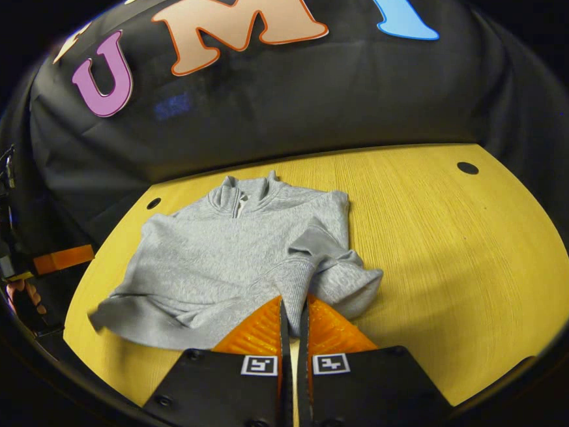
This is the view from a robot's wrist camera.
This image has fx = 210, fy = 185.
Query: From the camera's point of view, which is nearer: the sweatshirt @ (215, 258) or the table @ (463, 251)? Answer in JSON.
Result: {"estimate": "table"}
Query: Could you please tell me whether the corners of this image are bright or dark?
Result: Dark
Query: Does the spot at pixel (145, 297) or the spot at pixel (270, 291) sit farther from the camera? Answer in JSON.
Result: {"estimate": "spot at pixel (145, 297)"}
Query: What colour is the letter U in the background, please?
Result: Purple or pinkish purple
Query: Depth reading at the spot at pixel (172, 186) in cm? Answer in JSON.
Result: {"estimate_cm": 57.7}
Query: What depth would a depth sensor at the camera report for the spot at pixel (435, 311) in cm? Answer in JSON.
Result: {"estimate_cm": 16.5}
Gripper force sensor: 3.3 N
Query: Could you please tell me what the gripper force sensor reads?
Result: The gripper force sensor reads 3.3 N.
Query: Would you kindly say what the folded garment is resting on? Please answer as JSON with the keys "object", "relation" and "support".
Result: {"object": "sweatshirt", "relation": "on", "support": "table"}
